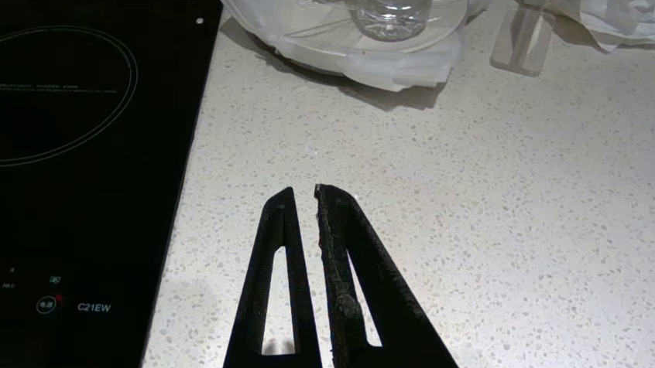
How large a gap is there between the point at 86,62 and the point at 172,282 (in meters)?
0.25

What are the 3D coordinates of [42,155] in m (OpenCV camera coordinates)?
(-0.225, -0.023, 0.377)

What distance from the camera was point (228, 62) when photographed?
47.1 centimetres

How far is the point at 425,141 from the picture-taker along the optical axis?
0.42m

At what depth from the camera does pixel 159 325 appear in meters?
0.30

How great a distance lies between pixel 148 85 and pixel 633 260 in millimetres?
400

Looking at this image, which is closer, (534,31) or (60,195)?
(60,195)

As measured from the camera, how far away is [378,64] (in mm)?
415

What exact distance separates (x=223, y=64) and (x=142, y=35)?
9.3cm

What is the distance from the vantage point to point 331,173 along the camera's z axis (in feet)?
1.29

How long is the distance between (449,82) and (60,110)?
1.122ft

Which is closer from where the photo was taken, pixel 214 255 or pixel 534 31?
pixel 214 255

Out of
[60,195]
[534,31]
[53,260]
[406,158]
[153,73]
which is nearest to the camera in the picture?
[53,260]

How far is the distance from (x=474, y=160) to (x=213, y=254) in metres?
0.22

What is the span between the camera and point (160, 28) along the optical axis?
493mm

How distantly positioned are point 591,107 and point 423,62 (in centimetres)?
15.5

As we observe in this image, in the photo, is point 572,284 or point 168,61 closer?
point 572,284

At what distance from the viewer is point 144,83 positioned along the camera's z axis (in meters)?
0.44

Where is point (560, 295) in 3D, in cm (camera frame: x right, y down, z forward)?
(14.9, 7.3, 33.7)

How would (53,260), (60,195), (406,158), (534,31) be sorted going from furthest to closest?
(534,31) → (406,158) → (60,195) → (53,260)

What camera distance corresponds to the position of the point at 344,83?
460mm

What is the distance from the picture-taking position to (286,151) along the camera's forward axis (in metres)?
0.40

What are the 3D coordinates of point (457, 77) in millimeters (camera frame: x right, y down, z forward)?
(115, -95, 473)
